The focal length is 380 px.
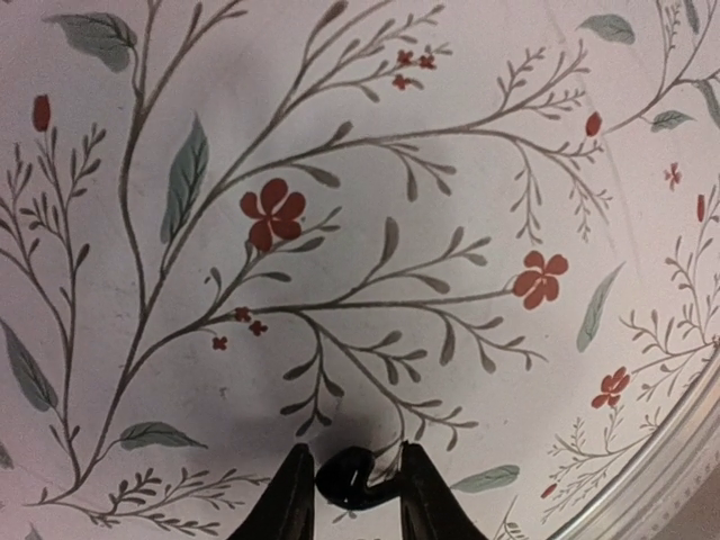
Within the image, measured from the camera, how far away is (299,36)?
0.075 meters

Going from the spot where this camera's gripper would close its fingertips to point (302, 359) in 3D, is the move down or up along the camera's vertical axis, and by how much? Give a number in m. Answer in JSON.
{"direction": "up", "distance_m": 0.028}

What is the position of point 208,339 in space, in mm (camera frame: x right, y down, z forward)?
(-36, 18, 88)

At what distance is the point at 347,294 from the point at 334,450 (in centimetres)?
4.7

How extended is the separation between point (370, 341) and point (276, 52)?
7.2 centimetres

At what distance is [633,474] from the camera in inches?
5.36

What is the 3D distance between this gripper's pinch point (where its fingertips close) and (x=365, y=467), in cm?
0.9

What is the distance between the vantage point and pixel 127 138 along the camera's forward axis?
0.074 m

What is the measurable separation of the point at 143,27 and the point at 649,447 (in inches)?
9.77

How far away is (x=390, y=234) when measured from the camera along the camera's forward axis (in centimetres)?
8.9

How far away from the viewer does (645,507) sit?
0.492 feet

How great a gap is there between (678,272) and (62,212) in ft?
0.653

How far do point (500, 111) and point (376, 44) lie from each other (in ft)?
0.114

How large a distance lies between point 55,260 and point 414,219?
91 millimetres

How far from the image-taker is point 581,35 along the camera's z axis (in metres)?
0.085

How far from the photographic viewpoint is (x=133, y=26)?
2.66 inches

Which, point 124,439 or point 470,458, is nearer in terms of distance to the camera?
point 124,439

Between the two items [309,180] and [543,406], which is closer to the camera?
[309,180]

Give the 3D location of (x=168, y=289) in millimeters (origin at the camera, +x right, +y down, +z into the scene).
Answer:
(-45, 6, 83)

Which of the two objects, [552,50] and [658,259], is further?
[658,259]

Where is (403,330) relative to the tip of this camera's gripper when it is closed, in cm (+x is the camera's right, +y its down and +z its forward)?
(1.1, -3.5, 0.2)

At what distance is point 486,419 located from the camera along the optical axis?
107mm

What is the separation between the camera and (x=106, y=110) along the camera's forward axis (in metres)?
0.071

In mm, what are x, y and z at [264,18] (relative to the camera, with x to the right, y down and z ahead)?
(-21, -56, 73)

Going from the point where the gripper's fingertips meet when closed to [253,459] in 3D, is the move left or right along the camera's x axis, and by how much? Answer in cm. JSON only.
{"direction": "left", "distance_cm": 3.0}
